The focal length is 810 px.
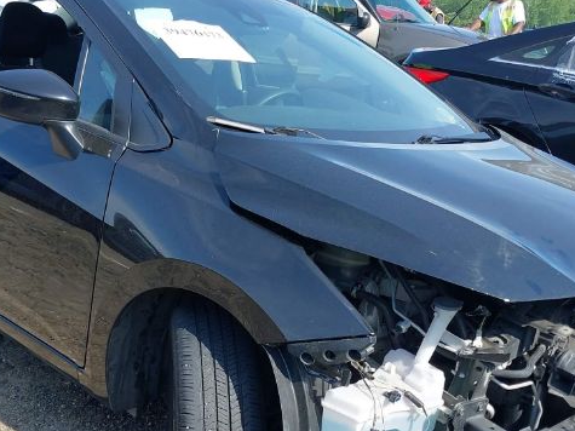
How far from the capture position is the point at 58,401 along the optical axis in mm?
3092

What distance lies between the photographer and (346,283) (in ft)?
6.95

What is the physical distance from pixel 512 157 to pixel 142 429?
1639mm

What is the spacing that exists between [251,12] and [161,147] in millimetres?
1049

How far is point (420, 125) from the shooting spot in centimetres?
296

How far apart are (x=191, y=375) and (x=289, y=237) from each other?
17.7 inches

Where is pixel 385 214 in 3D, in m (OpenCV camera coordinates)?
(0.24, 0.00, 2.06)

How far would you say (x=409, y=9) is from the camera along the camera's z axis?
1119cm

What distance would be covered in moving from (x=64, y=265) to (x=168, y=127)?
57 cm

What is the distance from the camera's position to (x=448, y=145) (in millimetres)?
2755

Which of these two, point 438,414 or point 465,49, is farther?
point 465,49

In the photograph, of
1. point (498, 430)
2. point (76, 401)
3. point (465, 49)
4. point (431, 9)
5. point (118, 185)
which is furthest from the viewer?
point (431, 9)

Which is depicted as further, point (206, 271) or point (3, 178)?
point (3, 178)

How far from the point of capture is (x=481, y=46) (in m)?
5.59

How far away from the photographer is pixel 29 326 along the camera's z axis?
2.73 meters

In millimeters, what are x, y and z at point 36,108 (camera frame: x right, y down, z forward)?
(-765, -328, 2441)

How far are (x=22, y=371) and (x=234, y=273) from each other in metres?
1.64

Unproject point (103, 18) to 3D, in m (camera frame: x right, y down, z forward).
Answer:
(-0.61, -0.65, 2.66)

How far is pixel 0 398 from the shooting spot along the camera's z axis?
307 centimetres

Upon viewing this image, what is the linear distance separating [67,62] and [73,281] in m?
0.86

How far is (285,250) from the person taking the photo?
2056mm

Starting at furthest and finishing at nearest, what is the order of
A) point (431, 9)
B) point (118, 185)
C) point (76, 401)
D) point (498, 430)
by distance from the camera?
point (431, 9)
point (76, 401)
point (118, 185)
point (498, 430)

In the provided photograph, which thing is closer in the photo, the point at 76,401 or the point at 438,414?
the point at 438,414
